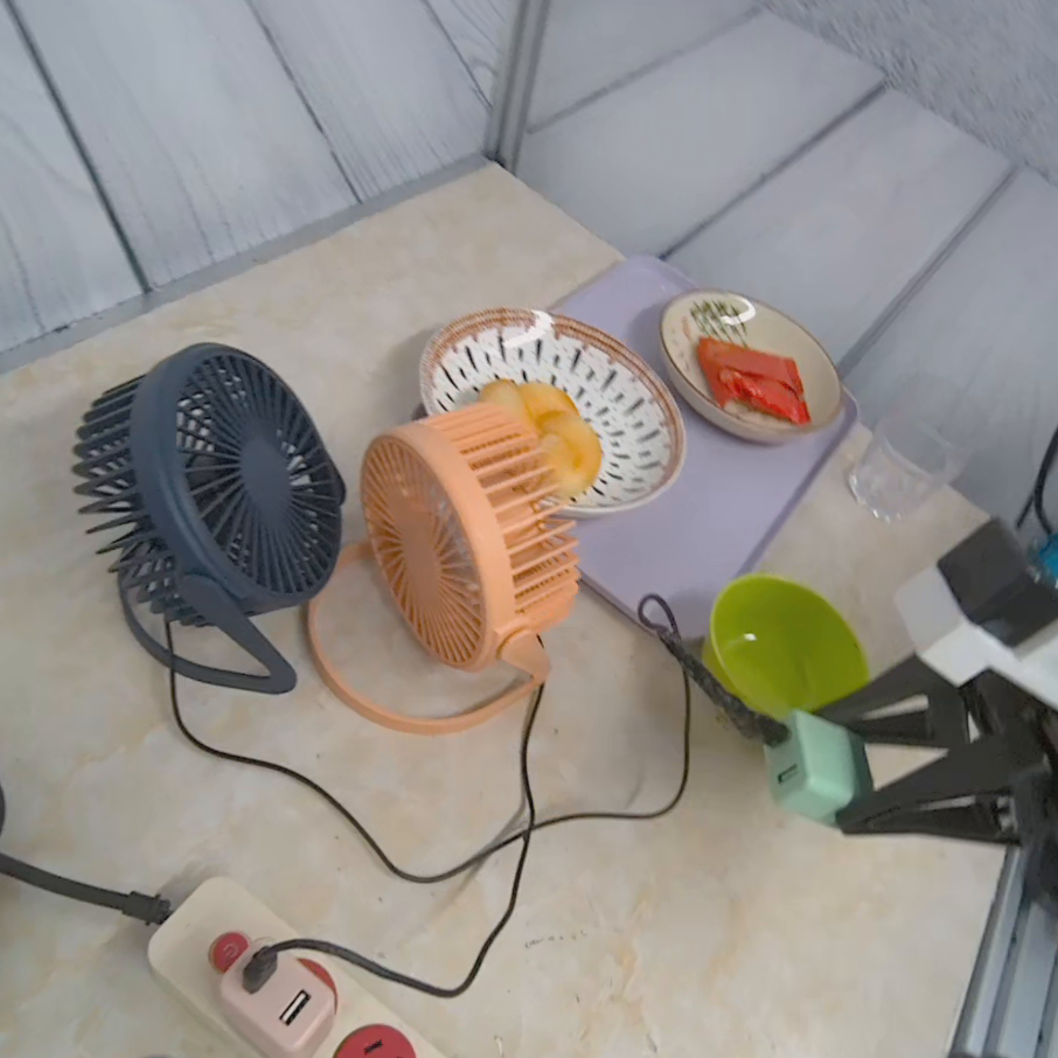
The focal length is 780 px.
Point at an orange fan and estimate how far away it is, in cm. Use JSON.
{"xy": [471, 543], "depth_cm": 36.6}
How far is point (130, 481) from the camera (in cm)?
35.8
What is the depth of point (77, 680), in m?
0.409
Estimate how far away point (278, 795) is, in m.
0.407
